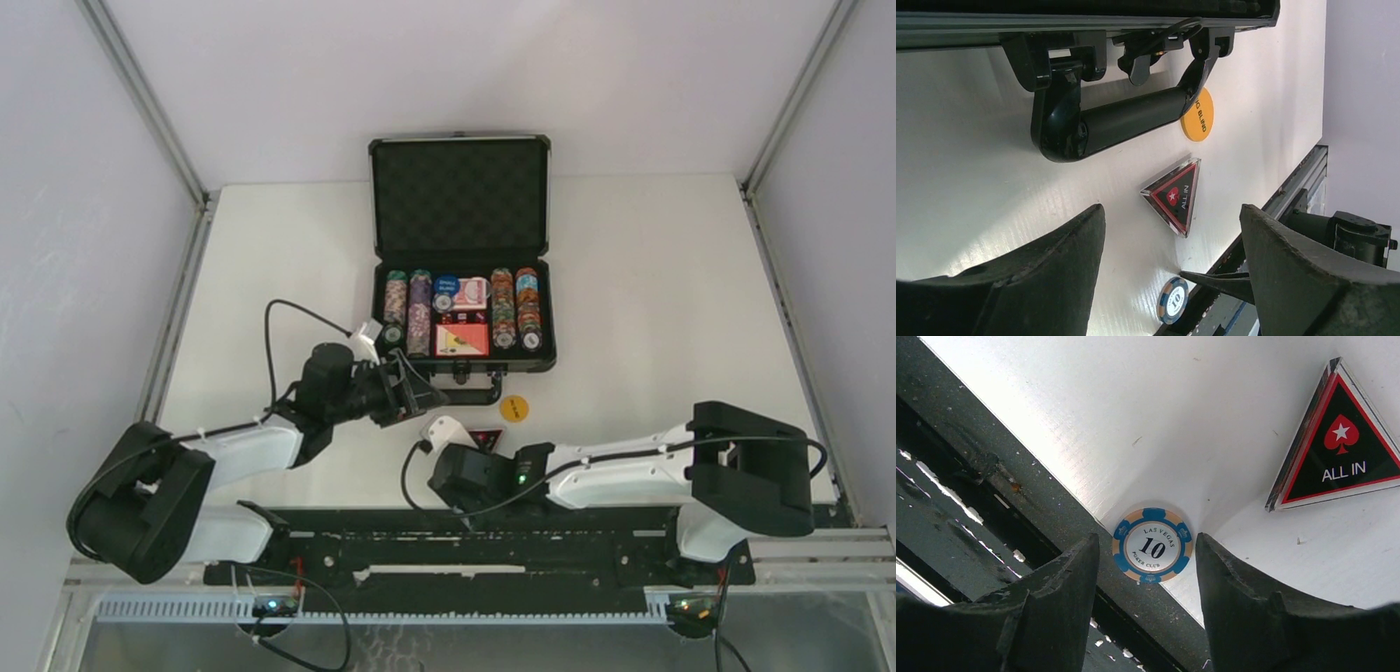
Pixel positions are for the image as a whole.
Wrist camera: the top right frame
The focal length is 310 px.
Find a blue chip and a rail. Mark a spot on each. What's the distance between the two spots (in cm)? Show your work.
Blue chip: at (1173, 298), depth ≈ 27.0 cm
Rail: at (1294, 191), depth ≈ 54.8 cm
Difference across the image ≈ 22.6 cm
Depth difference = 54.8 - 27.0 = 27.8 cm
Distance = sqrt(difference across the image^2 + depth difference^2) = sqrt(22.6^2 + 27.8^2) = 35.8 cm
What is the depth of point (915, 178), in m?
0.12
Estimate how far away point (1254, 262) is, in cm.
12.4
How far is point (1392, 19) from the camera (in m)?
0.58
